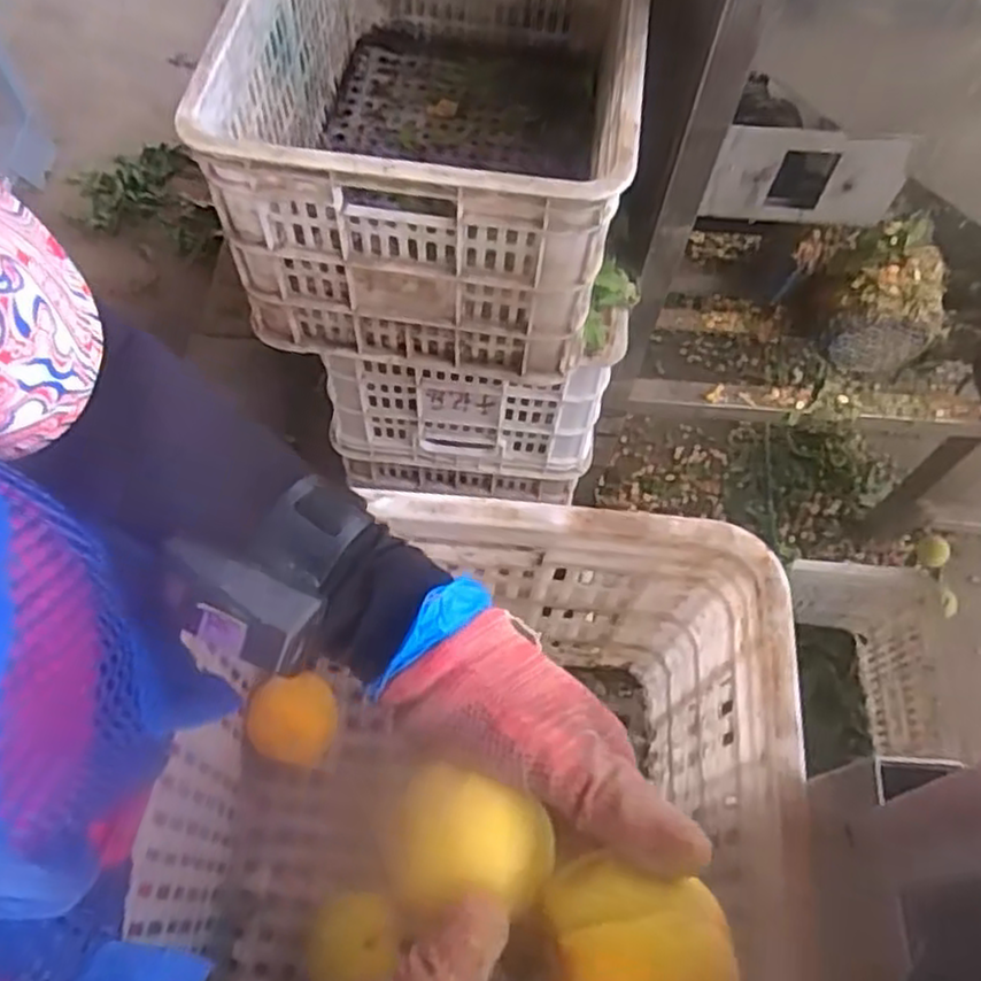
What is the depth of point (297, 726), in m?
0.611
